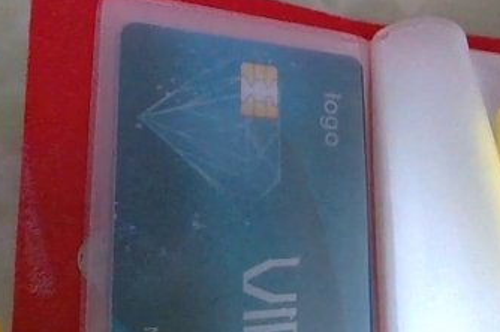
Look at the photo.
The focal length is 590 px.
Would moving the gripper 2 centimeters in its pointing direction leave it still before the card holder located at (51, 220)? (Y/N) N.
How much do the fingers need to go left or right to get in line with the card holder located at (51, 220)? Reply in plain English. Lining my fingers up with the card holder located at (51, 220) takes a sideways move of 4.1 centimeters to the left.
